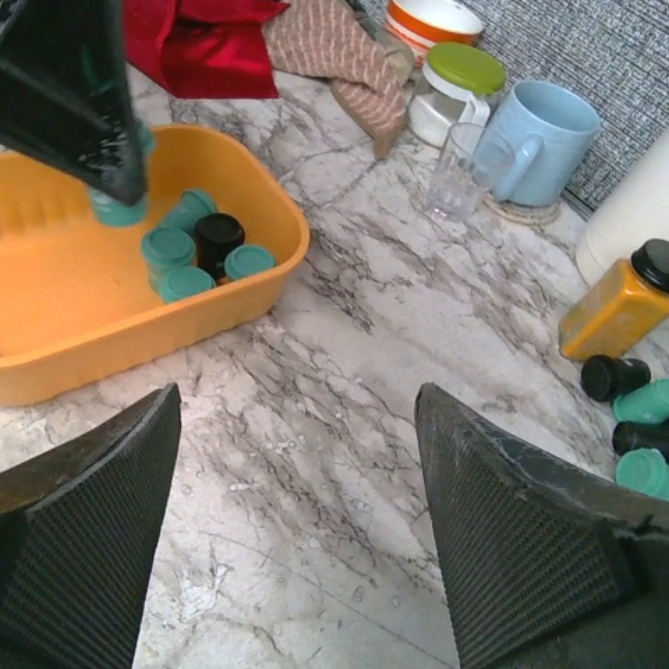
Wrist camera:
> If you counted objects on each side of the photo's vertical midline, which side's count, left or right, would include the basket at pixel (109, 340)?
left
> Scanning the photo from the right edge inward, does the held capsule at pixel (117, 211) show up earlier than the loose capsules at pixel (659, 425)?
no
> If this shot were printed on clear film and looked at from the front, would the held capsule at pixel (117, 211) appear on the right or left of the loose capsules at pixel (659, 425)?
left
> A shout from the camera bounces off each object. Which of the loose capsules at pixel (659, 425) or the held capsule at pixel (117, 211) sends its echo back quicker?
the held capsule
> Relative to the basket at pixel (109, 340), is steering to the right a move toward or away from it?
away from
